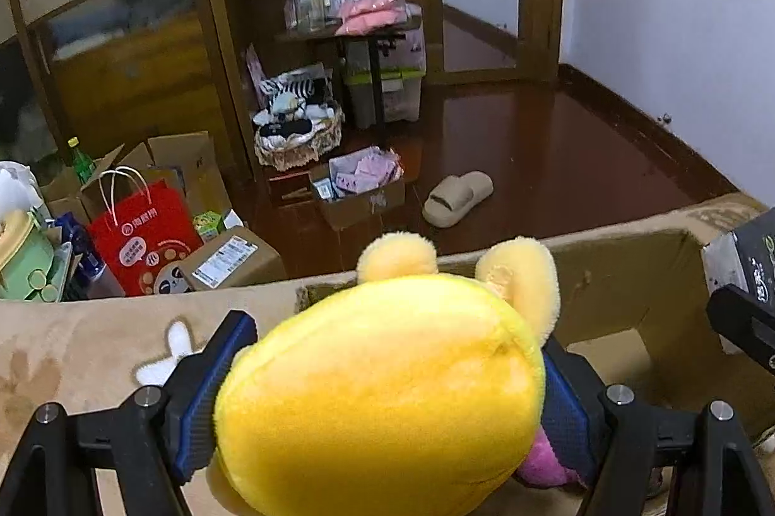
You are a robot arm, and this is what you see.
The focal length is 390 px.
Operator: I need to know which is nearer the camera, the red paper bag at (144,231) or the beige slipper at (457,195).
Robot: the red paper bag
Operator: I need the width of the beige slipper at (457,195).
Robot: approximately 10.7 cm
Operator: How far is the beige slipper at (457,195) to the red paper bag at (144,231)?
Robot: approximately 75.8 cm
